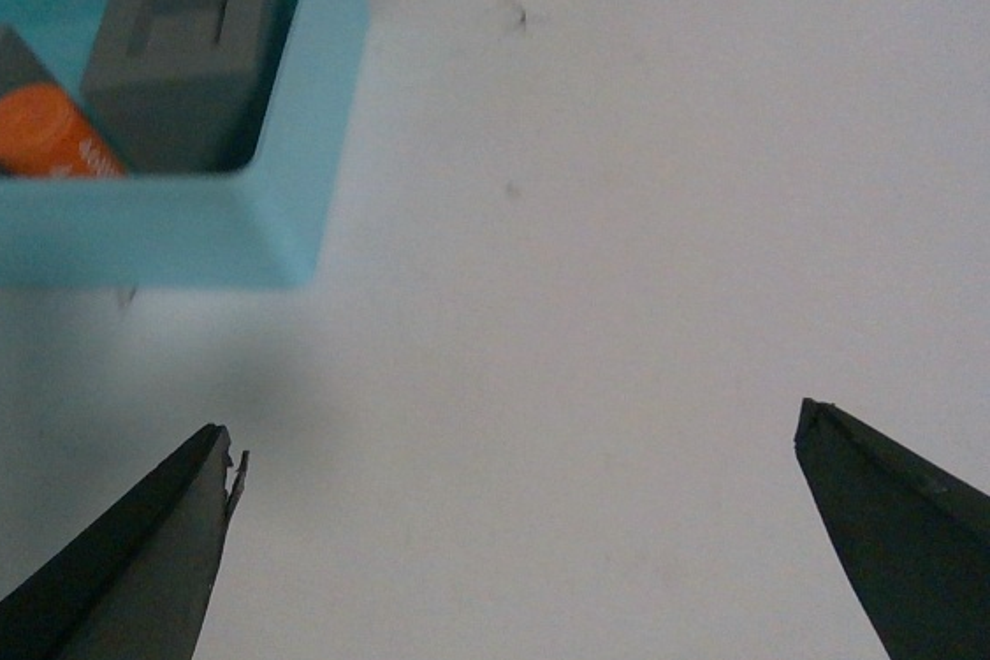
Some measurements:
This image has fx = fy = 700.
camera-to-orange cylinder at (34, 131) distance: 13.5 inches
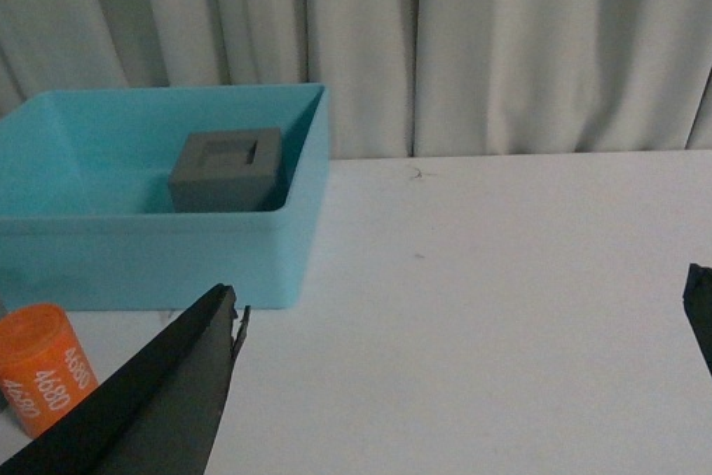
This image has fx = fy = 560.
camera-to-orange cylinder at (32, 353) distance: 13.0 inches
